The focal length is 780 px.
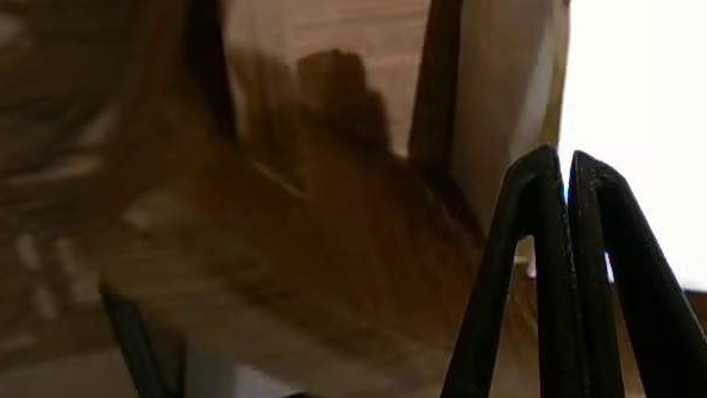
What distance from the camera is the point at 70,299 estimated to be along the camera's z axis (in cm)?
88.6

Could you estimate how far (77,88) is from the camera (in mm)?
790

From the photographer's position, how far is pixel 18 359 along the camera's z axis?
914 mm

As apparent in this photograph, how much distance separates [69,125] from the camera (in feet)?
2.627

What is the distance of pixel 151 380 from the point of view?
2.108 ft

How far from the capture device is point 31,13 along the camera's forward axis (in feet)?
2.478

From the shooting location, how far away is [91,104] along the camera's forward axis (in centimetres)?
79.7

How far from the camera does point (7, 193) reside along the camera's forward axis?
82.8cm
